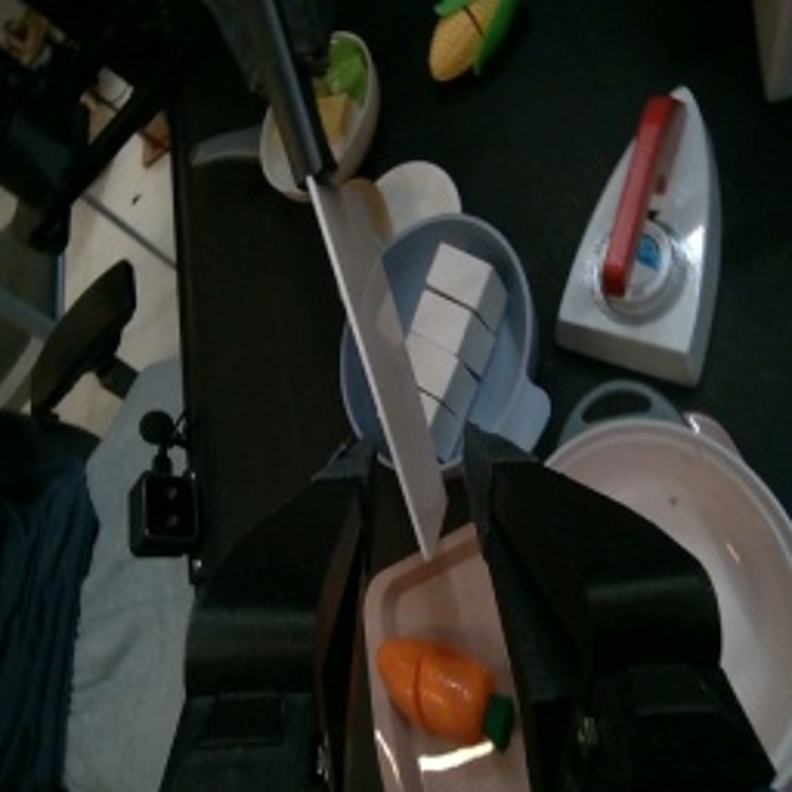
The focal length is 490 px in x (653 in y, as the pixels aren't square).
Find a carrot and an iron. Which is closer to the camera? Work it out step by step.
Carrot: pixel (431, 682), depth ≈ 25.1 cm
Iron: pixel (635, 218), depth ≈ 21.1 cm
Comparison: 21.1 < 25.1
Answer: iron
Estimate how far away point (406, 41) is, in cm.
41.9
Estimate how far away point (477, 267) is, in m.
0.27
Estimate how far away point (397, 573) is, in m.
0.29
